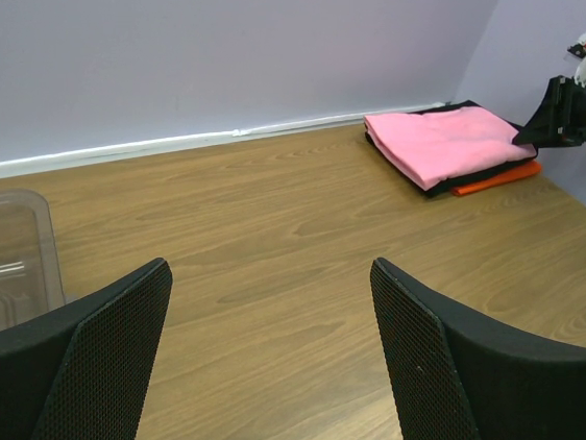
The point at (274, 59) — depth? 704mm
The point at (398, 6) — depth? 753mm
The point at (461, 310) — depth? 96mm
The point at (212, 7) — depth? 598mm
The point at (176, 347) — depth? 430mm
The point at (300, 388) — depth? 421mm
